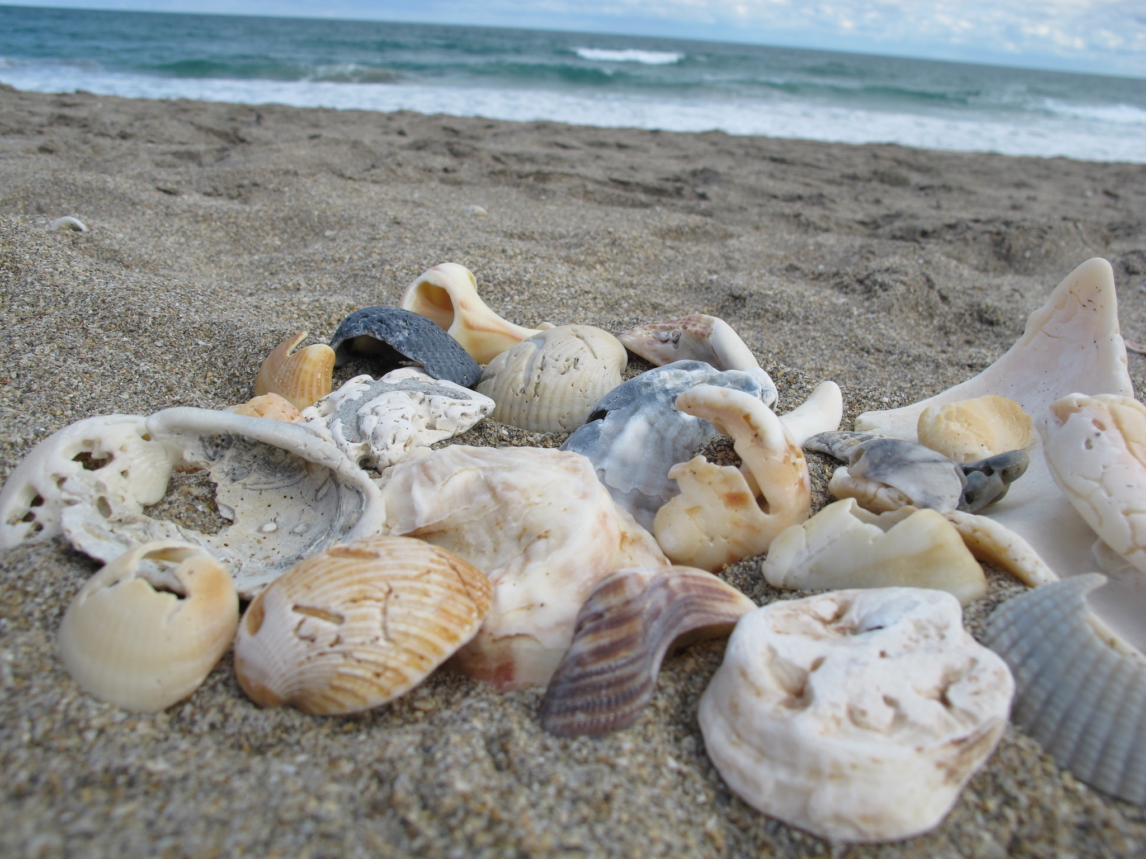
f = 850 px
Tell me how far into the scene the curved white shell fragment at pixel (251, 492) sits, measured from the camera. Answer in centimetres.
18 cm or so.
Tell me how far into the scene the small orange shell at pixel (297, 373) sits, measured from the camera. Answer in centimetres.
22 cm or so.
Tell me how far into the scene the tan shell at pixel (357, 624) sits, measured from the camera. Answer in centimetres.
14 cm or so.
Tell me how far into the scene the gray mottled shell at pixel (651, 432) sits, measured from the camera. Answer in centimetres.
20 cm or so.
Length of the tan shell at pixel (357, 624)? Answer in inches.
Looks like 2 in.
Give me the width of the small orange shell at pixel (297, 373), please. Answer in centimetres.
2 cm
